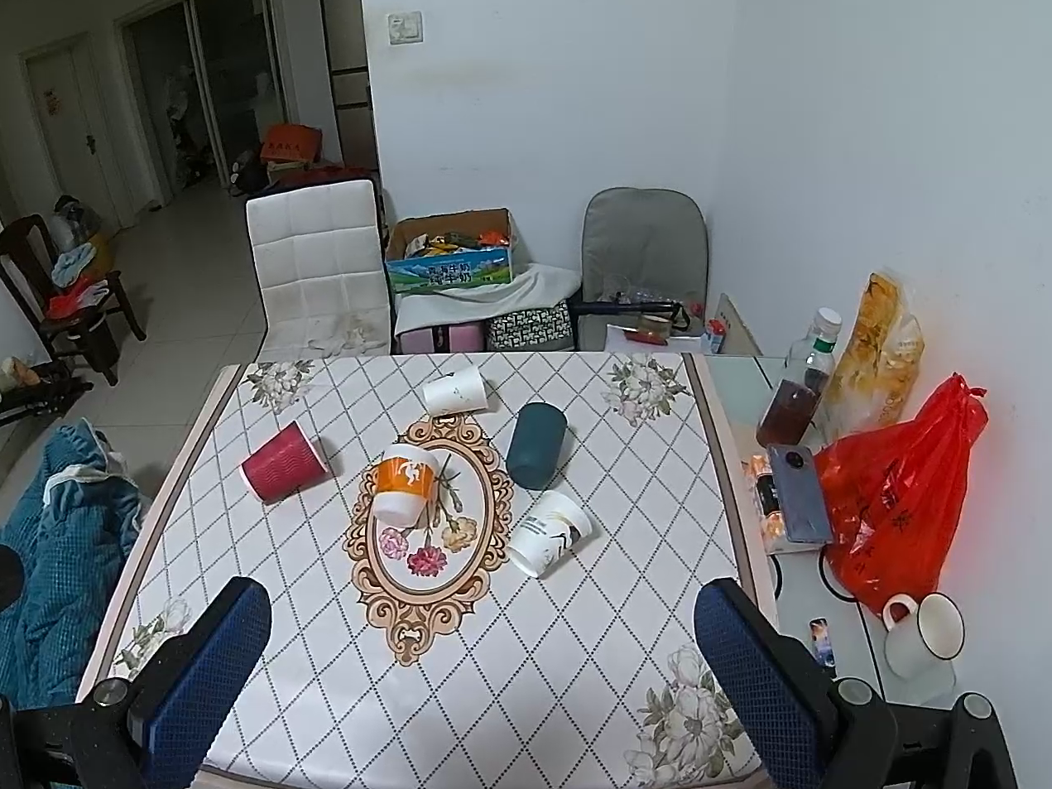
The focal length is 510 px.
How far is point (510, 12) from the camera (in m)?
0.973
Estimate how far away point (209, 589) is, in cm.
59.0
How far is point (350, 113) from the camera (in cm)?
335.9
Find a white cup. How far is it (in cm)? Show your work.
Pixel: (557, 524)
Edge pixels: (526, 515), (564, 552)
Apparent size = √((564 − 526)² + (552 − 515)²) = 53 px
Actual size ≈ 6.2 cm
Distance from the camera = focal length × actual size / apparent size = 510 × 6.2 / 53 = 59.7 cm
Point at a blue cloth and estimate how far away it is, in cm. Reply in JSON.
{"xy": [79, 513], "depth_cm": 89.3}
